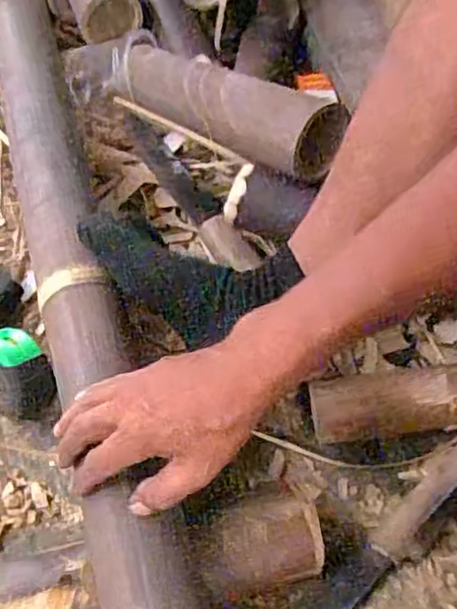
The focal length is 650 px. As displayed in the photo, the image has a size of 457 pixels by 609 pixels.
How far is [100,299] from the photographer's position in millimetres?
546

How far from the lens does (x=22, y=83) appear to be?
67.6cm

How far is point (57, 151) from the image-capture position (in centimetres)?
63.4

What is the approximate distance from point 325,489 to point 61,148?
400mm

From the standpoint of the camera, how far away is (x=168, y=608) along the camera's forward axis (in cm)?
41.5

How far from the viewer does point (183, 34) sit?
80.1 cm

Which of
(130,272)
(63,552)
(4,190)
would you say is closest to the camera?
(63,552)

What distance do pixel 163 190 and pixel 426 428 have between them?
0.375 metres

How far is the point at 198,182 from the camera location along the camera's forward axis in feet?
2.442

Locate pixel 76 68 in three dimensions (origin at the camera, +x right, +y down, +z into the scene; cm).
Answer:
(-17.7, -26.3, 78.3)

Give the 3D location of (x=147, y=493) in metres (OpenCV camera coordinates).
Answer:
(-0.054, 0.127, 0.420)

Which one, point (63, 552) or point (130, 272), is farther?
point (130, 272)

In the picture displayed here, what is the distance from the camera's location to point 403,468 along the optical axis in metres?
0.579

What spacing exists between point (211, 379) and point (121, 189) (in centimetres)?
36.4

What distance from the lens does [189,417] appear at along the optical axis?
1.314 ft

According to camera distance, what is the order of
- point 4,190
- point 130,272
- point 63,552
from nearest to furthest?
point 63,552 → point 130,272 → point 4,190

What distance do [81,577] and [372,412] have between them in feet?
0.908

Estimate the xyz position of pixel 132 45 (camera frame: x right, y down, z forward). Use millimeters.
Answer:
(-109, -274, 758)

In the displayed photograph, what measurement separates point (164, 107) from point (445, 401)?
373mm

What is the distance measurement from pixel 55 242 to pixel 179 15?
1.124ft

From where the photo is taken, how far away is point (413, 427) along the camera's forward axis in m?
0.567
